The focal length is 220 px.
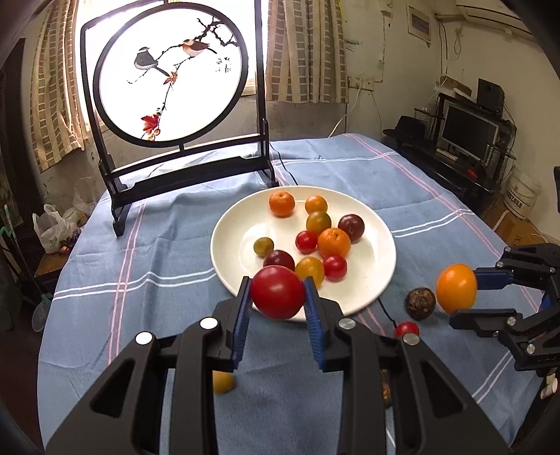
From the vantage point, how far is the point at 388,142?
3.941ft

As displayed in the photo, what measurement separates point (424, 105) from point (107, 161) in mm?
1777

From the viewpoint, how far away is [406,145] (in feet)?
3.46

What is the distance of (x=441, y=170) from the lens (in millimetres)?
842

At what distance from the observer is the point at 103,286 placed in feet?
0.81

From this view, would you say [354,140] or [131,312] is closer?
[131,312]

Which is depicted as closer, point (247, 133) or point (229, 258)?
point (229, 258)

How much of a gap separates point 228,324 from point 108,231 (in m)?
0.43

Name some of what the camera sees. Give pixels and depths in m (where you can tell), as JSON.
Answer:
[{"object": "dark purple plum", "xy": [351, 228], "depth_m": 0.294}, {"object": "glossy round red tomato", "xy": [278, 292], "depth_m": 0.103}, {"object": "ribbed orange tangerine", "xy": [334, 242], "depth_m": 0.267}, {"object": "small red cherry tomato", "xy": [335, 267], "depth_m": 0.248}, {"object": "round white ceramic plate", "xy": [230, 245], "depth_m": 0.301}, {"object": "dark brown rough water chestnut", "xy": [420, 303]}]

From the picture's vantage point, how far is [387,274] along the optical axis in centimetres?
23.2

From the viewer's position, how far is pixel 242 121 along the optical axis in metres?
1.01

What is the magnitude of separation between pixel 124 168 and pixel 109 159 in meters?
0.05

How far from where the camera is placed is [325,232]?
10.96 inches

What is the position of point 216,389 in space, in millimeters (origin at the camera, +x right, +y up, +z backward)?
(-56, -148, -153)

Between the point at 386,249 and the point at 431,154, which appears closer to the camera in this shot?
the point at 386,249

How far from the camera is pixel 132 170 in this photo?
0.35m

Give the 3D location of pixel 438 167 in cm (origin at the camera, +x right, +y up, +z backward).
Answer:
(84.5, 32.6, -85.6)

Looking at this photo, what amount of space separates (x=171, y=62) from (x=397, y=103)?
1.41 m
